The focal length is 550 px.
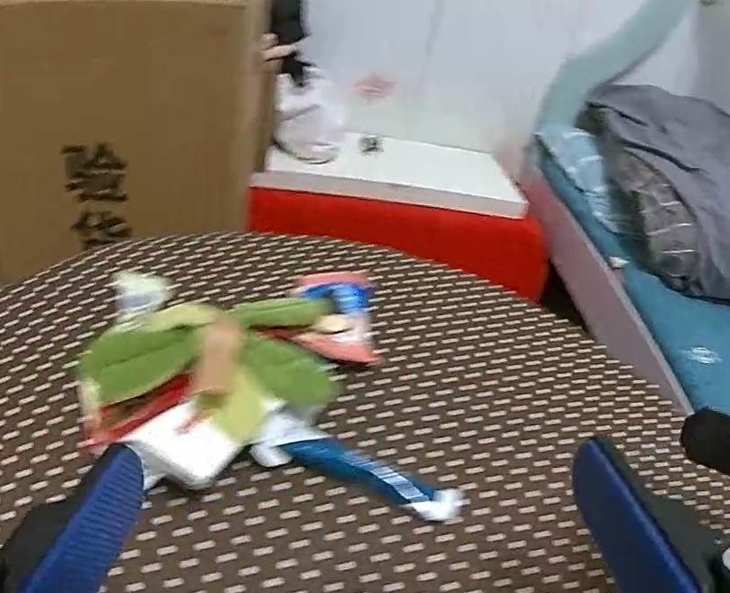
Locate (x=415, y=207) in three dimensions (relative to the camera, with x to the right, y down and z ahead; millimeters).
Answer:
(119, -212, 1285)

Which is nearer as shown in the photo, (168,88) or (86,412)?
(86,412)

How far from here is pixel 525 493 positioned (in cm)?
28.2

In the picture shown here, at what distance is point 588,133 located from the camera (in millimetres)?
1417

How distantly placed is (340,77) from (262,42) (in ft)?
1.834

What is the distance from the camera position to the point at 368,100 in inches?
56.80

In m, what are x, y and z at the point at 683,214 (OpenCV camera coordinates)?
(0.681, -0.175, 1.019)

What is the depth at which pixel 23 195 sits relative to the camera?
769mm

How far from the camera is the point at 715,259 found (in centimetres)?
99.3

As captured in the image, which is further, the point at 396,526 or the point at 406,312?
the point at 406,312

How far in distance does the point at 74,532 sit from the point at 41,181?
0.857 m

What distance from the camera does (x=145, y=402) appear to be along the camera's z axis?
0.255 meters

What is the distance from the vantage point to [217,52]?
26.56 inches

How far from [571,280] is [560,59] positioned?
0.642m

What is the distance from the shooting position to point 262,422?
253 millimetres

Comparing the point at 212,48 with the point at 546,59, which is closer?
the point at 212,48

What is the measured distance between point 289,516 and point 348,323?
0.129 m
